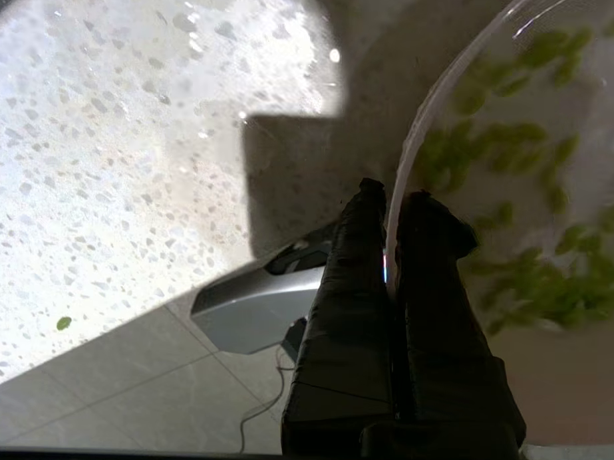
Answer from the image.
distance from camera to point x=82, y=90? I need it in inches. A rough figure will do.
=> The depth is 5in.
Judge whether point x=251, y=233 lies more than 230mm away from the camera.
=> no
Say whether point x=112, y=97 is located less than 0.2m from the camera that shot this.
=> yes
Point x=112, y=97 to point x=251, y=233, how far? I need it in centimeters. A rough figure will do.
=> About 6cm, straight-line.
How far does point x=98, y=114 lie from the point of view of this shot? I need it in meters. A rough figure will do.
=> Close to 0.14m.
